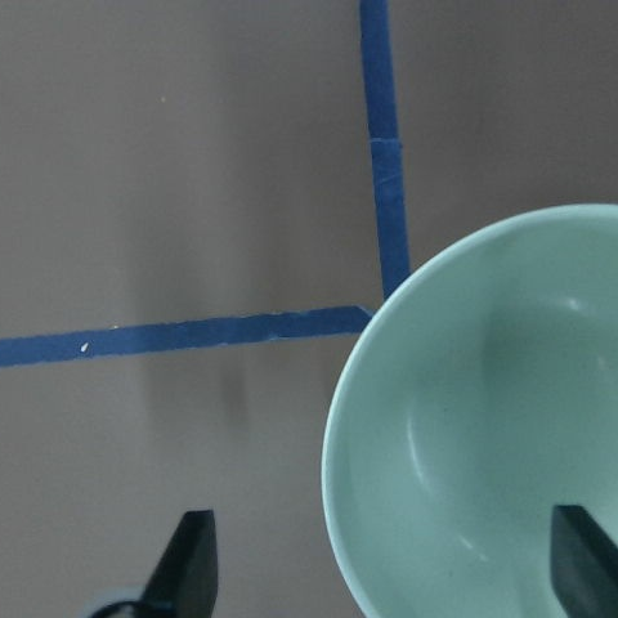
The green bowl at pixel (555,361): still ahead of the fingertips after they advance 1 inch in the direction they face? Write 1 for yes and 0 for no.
1
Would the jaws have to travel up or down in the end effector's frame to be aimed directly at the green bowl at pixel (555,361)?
up
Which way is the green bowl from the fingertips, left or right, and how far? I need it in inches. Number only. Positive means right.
2.3
